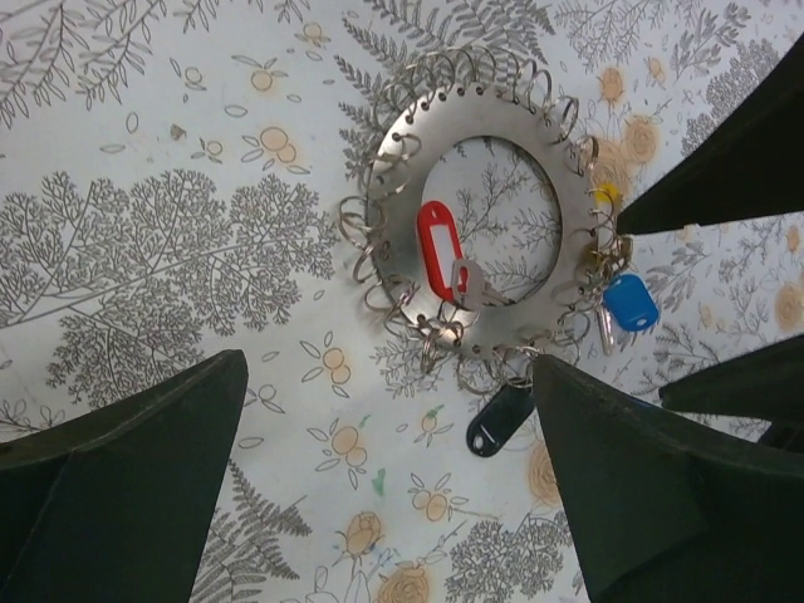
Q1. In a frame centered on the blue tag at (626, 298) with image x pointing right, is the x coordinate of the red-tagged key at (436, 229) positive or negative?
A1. negative

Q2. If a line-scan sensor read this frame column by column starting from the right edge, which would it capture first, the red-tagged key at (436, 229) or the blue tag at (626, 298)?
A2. the blue tag

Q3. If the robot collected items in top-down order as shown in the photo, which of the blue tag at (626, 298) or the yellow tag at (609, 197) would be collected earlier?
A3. the yellow tag

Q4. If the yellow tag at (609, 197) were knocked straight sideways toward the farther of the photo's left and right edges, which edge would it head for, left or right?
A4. left

